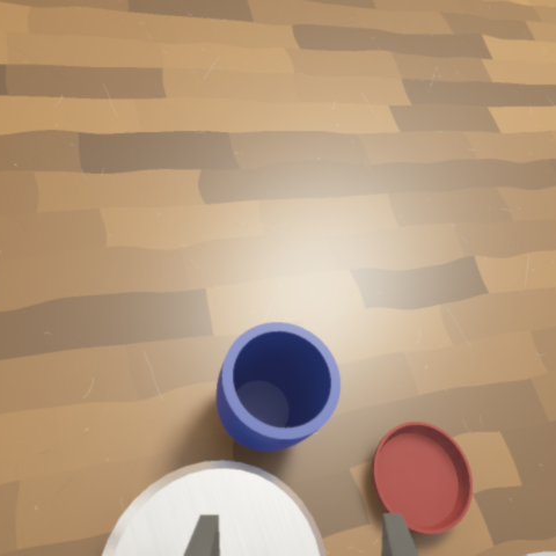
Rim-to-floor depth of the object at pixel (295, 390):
4.5 cm
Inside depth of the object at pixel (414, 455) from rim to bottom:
0.8 cm
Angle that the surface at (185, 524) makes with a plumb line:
90 deg
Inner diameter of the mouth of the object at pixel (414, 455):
4.9 cm
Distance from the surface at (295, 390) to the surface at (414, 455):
6.9 cm
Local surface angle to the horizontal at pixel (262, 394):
0 deg
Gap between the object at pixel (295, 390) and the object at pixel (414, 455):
3.6 cm
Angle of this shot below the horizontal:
58 deg
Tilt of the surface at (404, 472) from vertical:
90 deg
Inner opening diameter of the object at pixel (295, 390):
4.2 cm
